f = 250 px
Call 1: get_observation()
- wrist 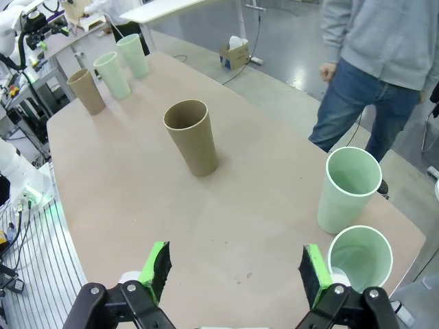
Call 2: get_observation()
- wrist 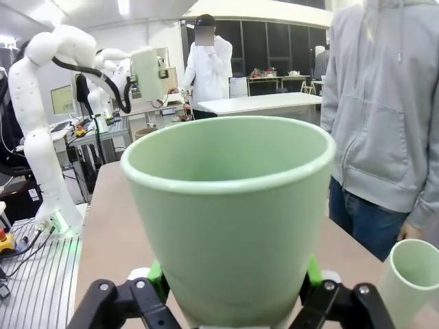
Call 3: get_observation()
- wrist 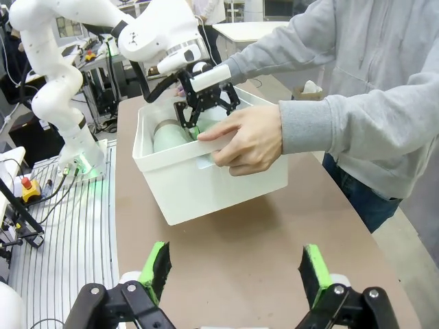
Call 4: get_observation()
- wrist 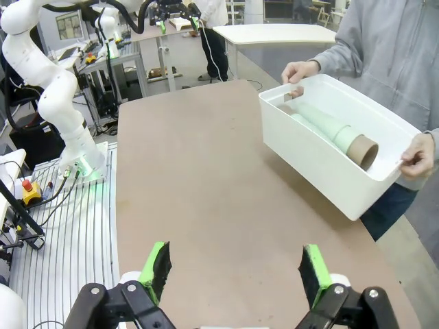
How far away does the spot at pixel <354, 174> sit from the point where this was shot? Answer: about 0.415 m
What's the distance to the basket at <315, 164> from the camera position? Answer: about 0.507 m
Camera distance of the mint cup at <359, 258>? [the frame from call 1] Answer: about 0.300 m
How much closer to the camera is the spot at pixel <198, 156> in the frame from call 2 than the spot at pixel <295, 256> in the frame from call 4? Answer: 0.388 m
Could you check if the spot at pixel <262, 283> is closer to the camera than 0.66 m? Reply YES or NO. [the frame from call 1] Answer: YES
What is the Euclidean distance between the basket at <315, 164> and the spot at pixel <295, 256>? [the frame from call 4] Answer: about 0.205 m
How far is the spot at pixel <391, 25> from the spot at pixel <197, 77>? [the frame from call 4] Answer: about 2.935 m
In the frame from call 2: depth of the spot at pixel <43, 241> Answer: about 0.724 m
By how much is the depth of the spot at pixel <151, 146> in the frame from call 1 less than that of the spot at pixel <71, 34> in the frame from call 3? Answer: 1.752 m
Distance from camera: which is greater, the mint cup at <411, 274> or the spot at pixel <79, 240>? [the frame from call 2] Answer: the spot at pixel <79, 240>
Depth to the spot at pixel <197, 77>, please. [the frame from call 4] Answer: about 3.128 m
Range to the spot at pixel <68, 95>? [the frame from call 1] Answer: about 1.994 m
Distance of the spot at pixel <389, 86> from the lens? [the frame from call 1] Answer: about 0.676 m
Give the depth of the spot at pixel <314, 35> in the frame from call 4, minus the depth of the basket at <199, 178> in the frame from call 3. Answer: 1.412 m
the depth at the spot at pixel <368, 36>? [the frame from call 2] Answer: about 0.495 m
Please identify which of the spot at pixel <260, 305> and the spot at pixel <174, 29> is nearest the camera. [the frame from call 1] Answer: the spot at pixel <260, 305>
